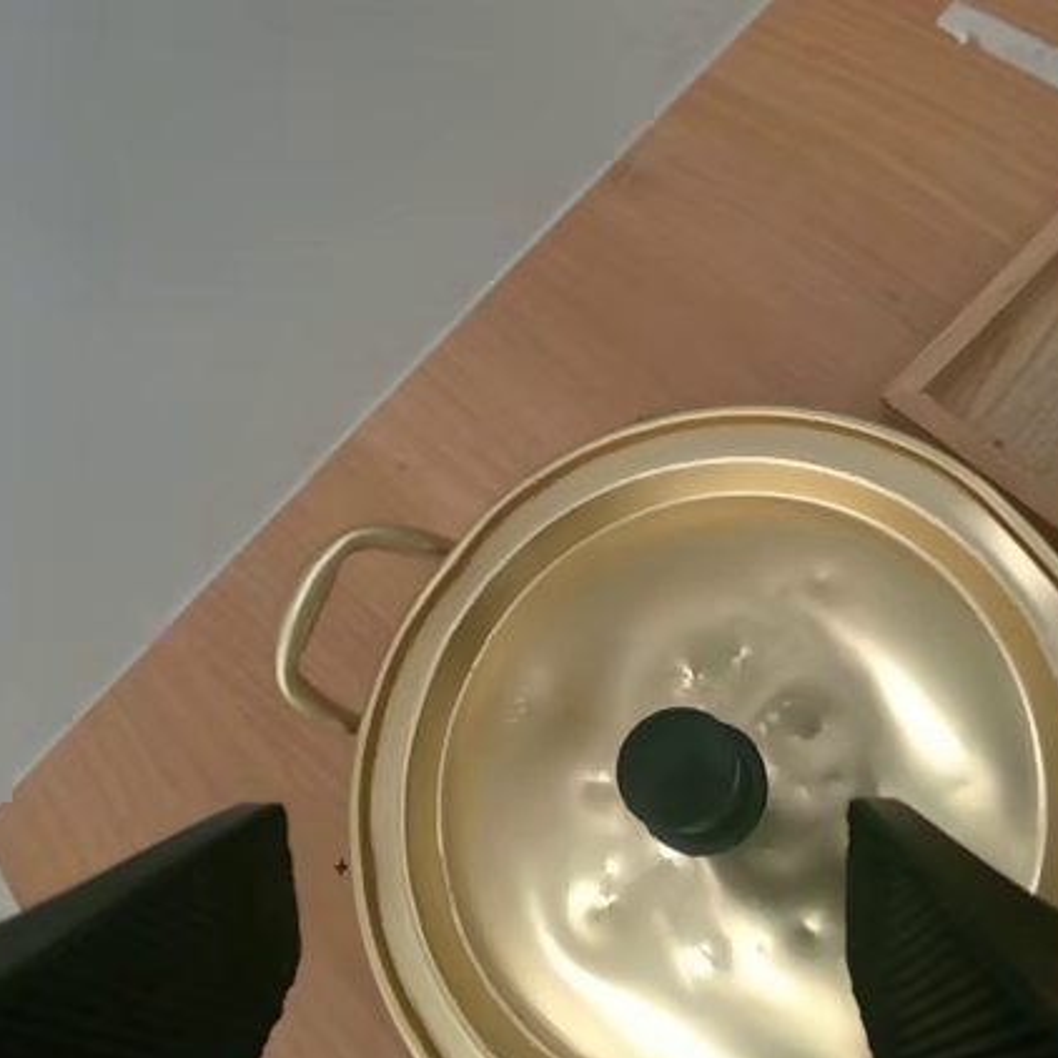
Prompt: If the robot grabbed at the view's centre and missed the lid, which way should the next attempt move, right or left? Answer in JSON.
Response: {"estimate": "right"}

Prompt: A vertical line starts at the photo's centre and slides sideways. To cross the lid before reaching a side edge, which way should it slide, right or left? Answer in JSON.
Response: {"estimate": "right"}

